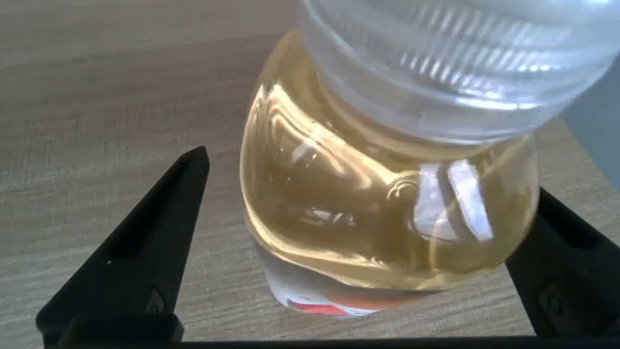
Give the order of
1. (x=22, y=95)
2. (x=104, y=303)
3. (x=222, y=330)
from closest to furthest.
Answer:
(x=104, y=303) < (x=222, y=330) < (x=22, y=95)

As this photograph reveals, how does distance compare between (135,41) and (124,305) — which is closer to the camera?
(124,305)

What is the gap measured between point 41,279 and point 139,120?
4.30 inches

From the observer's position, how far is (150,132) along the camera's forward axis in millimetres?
221

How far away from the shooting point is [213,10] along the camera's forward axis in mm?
279

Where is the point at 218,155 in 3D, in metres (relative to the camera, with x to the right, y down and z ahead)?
(-0.060, -0.013, 0.216)

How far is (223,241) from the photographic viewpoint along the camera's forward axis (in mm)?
191

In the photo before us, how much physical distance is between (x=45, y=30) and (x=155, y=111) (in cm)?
12.3

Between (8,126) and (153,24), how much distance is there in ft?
0.416

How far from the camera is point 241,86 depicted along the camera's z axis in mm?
245

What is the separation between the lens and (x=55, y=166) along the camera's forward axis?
0.674 feet

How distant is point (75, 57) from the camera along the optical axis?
0.246m

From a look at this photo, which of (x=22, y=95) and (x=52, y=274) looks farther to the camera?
(x=22, y=95)

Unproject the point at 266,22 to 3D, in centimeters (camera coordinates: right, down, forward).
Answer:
(-3.6, -13.0, 27.8)

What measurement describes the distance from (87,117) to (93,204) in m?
0.067

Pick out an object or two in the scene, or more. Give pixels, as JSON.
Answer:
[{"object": "yellow drink bottle", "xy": [390, 223]}]

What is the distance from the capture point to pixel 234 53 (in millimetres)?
260

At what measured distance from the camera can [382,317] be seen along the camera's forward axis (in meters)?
0.177
